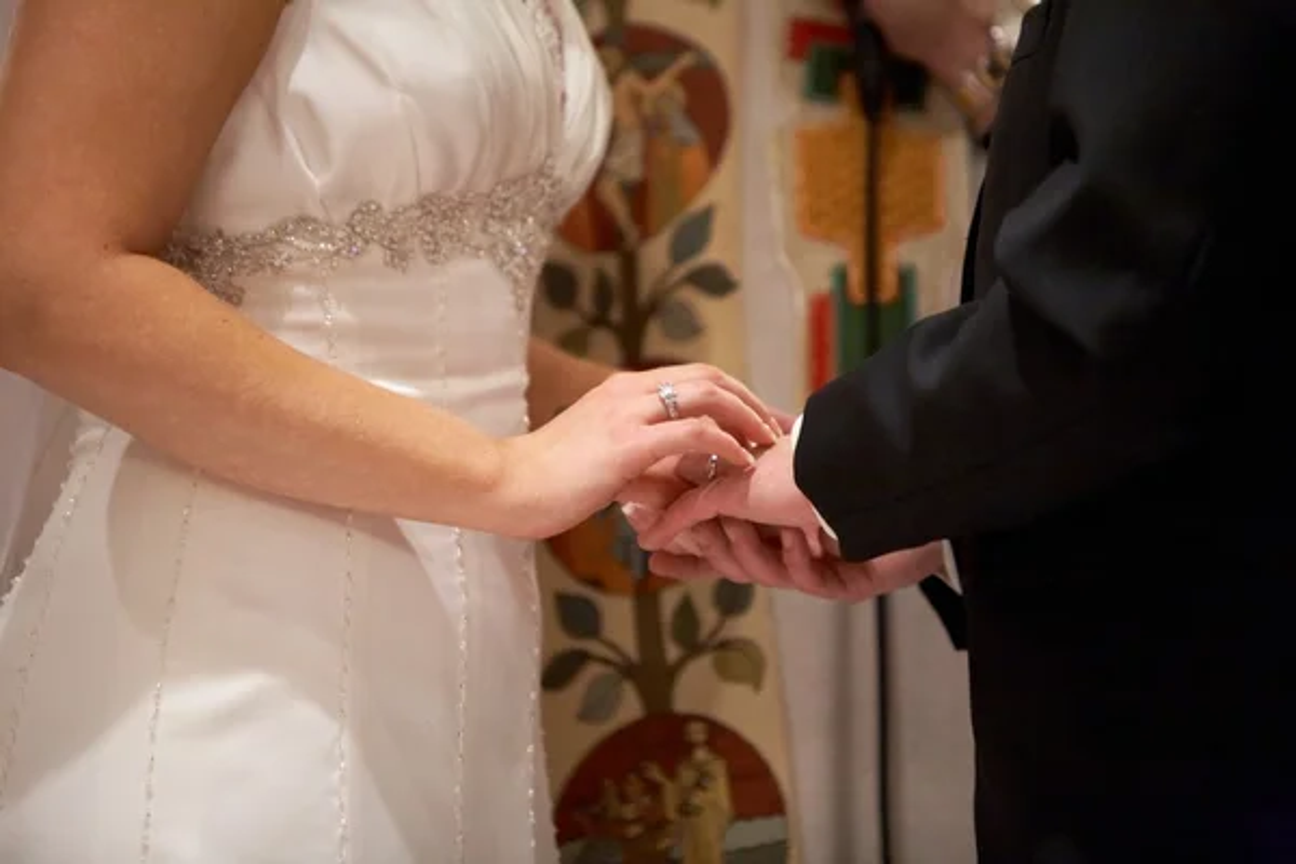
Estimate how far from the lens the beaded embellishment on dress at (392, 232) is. approximately 112.3 centimeters
